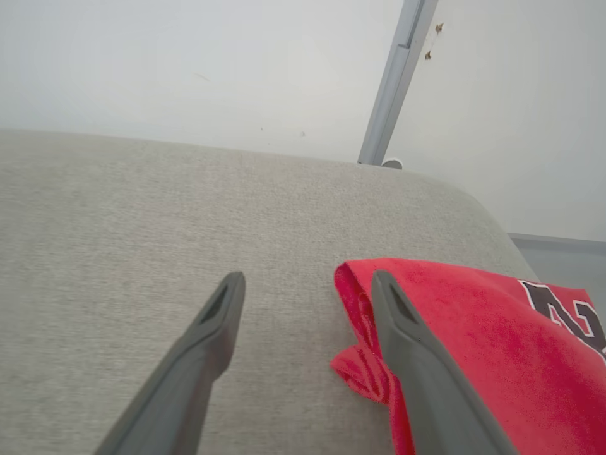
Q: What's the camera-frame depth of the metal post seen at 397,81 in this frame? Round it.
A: approx. 49 cm
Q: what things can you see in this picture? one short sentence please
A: there's a red cloth with a black and white marking, a grey surface, a metal post, a pale wall and two gripper fingers.
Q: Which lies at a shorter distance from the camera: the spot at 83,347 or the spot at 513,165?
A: the spot at 83,347
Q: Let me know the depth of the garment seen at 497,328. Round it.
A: approx. 16 cm
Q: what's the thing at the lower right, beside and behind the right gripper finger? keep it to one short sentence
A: it's a piece of red fabric that looks like a garment.
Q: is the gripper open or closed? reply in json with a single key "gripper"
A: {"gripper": "open"}
